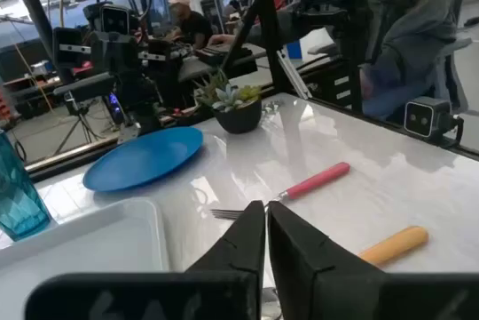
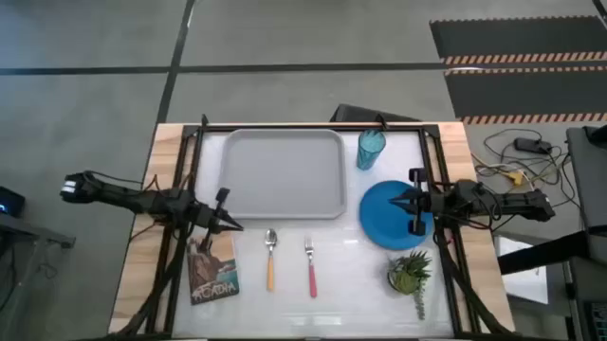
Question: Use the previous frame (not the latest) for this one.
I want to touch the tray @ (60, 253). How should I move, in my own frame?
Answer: 22.5cm left, 16.3cm down, 18.6cm forward

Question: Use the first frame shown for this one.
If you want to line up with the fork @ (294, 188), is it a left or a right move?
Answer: right

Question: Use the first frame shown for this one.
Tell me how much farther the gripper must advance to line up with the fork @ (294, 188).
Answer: 20.3cm

